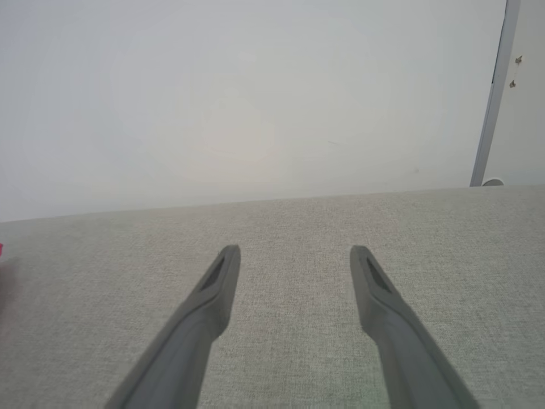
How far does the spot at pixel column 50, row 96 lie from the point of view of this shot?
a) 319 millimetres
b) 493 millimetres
b

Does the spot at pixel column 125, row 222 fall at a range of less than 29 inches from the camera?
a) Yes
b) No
a

